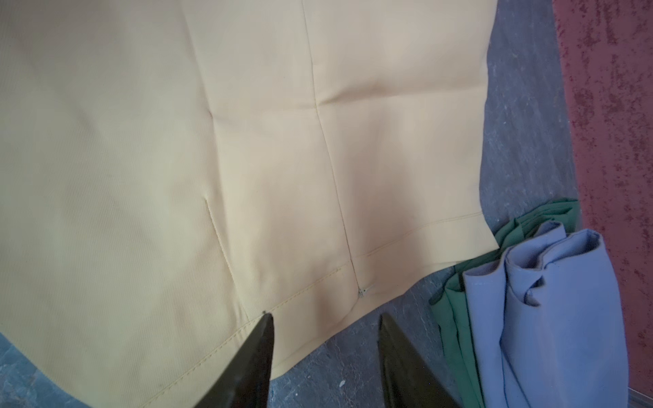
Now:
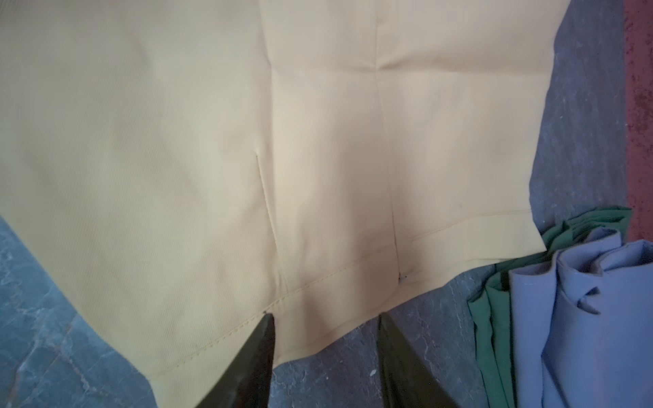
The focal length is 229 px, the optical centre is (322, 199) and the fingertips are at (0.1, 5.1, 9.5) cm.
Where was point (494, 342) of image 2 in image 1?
[459, 339]
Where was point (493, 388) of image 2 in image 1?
[462, 382]
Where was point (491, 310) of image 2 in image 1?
[452, 310]
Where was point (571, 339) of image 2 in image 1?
[520, 331]
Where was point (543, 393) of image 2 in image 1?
[504, 384]
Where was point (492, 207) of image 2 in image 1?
[444, 214]
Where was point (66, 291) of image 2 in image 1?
[25, 352]
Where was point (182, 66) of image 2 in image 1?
[126, 128]
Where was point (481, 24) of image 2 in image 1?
[413, 51]
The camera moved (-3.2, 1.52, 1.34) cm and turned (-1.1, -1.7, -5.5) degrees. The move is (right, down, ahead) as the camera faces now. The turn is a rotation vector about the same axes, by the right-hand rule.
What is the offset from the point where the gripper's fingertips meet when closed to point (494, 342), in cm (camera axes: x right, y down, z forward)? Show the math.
Same point in image 1: (459, 339)
Lens distortion: small
Corrected for the turn = (459, 339) rotated by (1.1, 1.7, 5.5) degrees = (453, 348)
Parallax in x = 453 − 494 = -41 px
Pixels from centre = 453 − 322 = 131 px
Depth = (focal length × move right − pixels from centre × move ahead) ÷ parallax = (229 × (-3.2) − 131 × 1.34) ÷ (-41) = (-732.8 − 175.54) ÷ (-41) = -908.34 ÷ (-41) = 22.2 cm
Right of the camera ≈ 16.7 cm
Down from the camera ≈ 13.0 cm
Offset = (right, down, depth) − fingertips = (16.7, 13.0, 22.2) − (0.1, 5.1, 9.5) = (16.6, 7.9, 12.7) cm
Between the fingers? no
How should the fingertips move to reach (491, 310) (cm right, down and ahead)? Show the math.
Same point in image 1: (452, 310)
Lens distortion: small
Corrected for the turn = (452, 310) rotated by (1.1, 1.7, 5.5) degrees = (449, 319)
Parallax in x = 449 − 491 = -42 px
Pixels from centre = 449 − 322 = 127 px
Depth = (focal length × move right − pixels from centre × move ahead) ÷ parallax = (229 × (-3.2) − 127 × 1.34) ÷ (-42) = (-732.8 − 170.18) ÷ (-42) = -902.98 ÷ (-42) = 21.5 cm
Right of the camera ≈ 15.9 cm
Down from the camera ≈ 9.7 cm
Offset = (right, down, depth) − fingertips = (15.9, 9.7, 21.5) − (0.1, 5.1, 9.5) = (15.8, 4.6, 12.0) cm
Between the fingers? no
